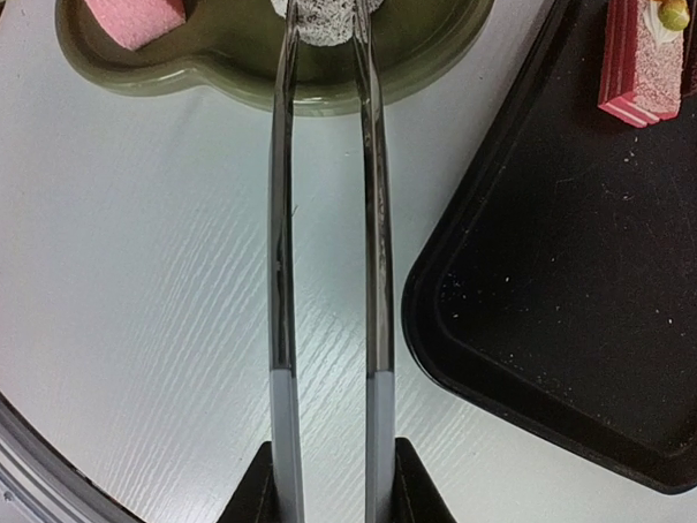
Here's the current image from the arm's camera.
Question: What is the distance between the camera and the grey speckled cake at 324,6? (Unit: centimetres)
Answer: 13.0 cm

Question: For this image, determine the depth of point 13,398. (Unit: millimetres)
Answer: 221 mm

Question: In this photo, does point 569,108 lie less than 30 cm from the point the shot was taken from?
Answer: Yes

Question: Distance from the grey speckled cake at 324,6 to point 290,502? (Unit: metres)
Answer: 0.159 m

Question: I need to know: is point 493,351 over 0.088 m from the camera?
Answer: Yes

